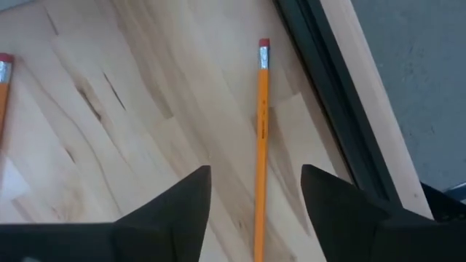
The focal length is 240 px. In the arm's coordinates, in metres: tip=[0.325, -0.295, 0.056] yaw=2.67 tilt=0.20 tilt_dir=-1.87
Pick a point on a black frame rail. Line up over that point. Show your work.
Black frame rail: pixel (328, 87)
Going straight down, the gripper lands at: (252, 143)
Offset right in the image ≈ 0.047 m
Offset up in the image ≈ 0.040 m
Image right, in the arm's axes = (cos(yaw), sin(yaw)) = (cos(2.67), sin(2.67)) = (-0.891, 0.454)
Image up, in the arm's axes = (-sin(yaw), cos(yaw)) = (-0.454, -0.891)
Move = offset right · image right + offset up · image up = 0.047 · (-0.891, 0.454) + 0.040 · (-0.454, -0.891) = (-0.060, -0.014) m
Target = tip + move = (0.325, -0.295) + (-0.060, -0.014) = (0.265, -0.309) m
Distance to move = √((-0.060)² + (-0.014)²) = 0.062 m
Lined up before moving (within 0.02 m)? 0.062 ≥ 0.02, so no
